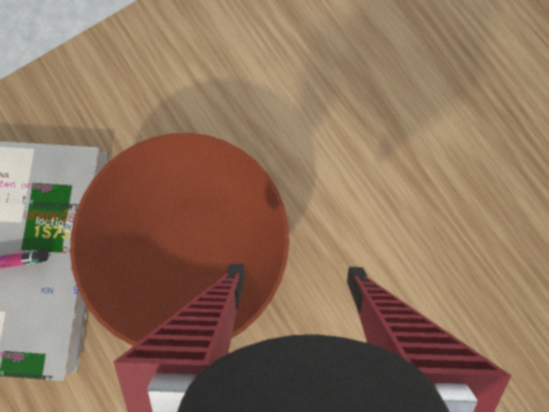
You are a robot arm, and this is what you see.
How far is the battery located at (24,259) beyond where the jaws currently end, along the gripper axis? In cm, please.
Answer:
3.2
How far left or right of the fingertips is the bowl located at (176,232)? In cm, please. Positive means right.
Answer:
-9.8
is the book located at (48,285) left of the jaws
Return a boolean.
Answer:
true
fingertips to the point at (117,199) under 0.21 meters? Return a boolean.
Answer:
true
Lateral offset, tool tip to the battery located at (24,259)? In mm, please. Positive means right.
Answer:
-205
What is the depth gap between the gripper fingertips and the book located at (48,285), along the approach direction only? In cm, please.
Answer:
3.2
